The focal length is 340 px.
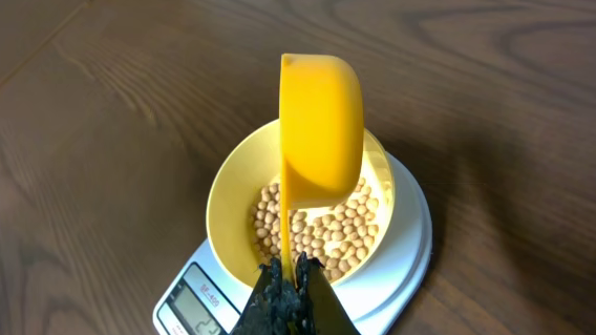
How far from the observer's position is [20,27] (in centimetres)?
66.9

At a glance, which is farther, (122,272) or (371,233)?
(122,272)

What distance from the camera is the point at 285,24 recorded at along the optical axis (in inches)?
17.03

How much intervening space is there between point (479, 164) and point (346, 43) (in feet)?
0.638

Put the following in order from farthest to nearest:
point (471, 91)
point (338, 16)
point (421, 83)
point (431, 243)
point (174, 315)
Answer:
point (338, 16) → point (421, 83) → point (471, 91) → point (174, 315) → point (431, 243)

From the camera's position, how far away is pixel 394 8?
1.238 ft

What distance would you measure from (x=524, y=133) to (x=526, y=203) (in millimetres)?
57

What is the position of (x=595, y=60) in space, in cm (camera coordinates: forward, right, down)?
(27.0, 22.7, -8.2)

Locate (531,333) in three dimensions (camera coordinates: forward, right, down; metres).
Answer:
(0.201, 0.135, 0.096)

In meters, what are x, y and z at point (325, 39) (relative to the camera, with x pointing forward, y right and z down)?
(0.392, 0.031, -0.146)

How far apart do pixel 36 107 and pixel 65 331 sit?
1.433 ft

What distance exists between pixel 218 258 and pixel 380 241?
94mm

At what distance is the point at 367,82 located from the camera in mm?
338

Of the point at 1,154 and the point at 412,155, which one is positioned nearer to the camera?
the point at 412,155

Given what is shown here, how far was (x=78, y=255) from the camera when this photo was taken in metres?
0.360

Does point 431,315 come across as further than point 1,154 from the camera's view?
No

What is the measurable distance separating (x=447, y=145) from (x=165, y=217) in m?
0.272

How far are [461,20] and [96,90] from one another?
0.515 metres

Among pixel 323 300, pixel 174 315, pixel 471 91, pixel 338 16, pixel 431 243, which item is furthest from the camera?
pixel 338 16

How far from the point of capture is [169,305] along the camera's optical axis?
0.891 ft

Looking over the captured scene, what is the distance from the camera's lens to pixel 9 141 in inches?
21.60

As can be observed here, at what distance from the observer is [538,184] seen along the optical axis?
0.240 m

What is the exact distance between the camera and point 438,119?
0.956 feet
